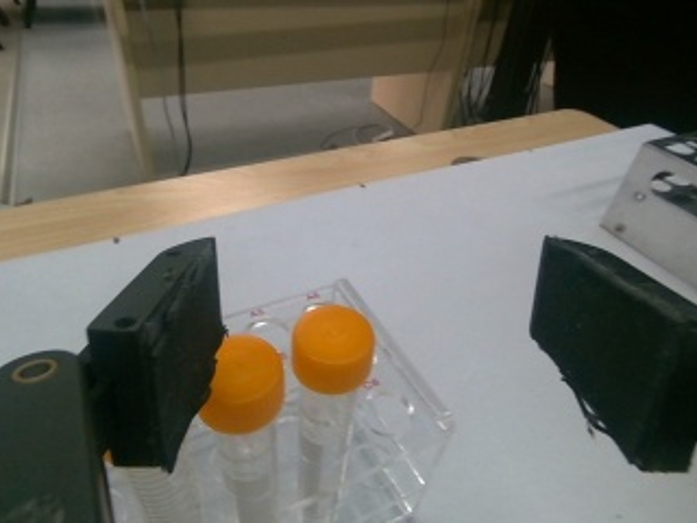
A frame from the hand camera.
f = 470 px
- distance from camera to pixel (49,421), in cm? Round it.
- The camera is 5 cm from pixel (49,421).
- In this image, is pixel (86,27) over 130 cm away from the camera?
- Yes
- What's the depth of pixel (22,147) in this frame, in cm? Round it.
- Its depth is about 175 cm.
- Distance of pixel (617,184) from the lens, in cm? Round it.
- About 45 cm.
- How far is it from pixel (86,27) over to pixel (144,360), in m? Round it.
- Around 3.72 m, point to point.
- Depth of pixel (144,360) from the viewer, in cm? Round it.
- The camera is 6 cm from pixel (144,360).
